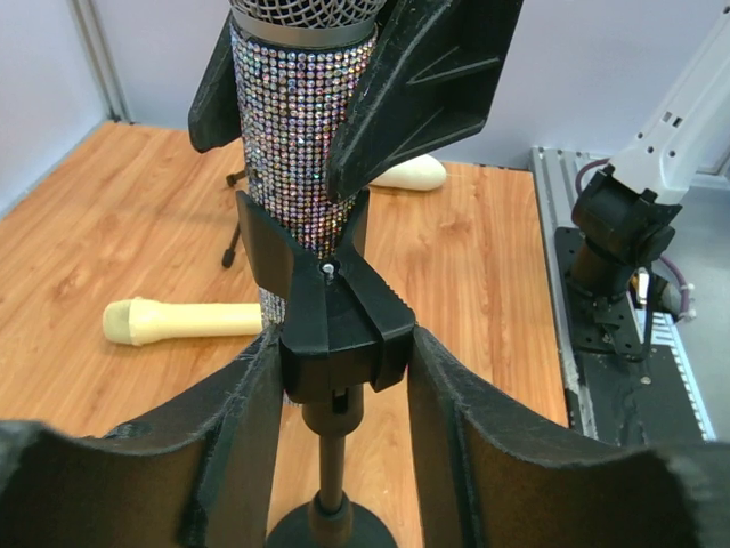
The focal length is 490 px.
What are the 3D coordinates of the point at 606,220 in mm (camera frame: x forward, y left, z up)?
(493, -238, 52)

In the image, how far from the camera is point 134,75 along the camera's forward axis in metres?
0.827

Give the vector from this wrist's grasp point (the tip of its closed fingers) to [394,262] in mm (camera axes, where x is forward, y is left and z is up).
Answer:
(459, -41, 33)

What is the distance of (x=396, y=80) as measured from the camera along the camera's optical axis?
0.133 meters

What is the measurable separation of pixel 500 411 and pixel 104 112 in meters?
0.951

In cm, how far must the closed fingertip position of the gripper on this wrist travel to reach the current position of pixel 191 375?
37.7

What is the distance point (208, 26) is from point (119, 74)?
7.77 inches

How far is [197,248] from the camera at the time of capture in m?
0.608

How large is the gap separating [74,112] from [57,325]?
17.09 inches

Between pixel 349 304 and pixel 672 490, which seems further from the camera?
pixel 349 304

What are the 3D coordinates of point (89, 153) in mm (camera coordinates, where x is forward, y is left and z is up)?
(745, 426, 186)

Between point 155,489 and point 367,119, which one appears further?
point 367,119

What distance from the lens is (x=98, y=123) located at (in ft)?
2.673

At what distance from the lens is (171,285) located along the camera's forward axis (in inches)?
22.04

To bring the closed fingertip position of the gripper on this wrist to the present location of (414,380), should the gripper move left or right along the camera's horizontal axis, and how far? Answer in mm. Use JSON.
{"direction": "right", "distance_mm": 19}

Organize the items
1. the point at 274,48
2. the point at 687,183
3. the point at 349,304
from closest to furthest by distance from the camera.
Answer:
the point at 274,48 → the point at 349,304 → the point at 687,183

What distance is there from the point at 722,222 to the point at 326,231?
29.32 inches

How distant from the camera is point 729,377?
0.504m

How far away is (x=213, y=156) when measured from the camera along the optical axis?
0.753 meters

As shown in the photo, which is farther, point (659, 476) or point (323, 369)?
point (323, 369)

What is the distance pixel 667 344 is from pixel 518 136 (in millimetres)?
411

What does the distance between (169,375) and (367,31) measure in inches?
17.01

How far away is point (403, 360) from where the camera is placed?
0.444ft

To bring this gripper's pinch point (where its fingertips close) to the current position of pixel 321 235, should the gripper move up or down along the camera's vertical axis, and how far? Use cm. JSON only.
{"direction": "up", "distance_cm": 3.0}

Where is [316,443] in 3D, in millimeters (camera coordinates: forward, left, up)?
(435, 43, -150)

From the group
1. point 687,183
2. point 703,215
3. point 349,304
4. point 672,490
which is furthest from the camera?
point 703,215

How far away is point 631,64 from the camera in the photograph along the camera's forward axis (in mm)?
706
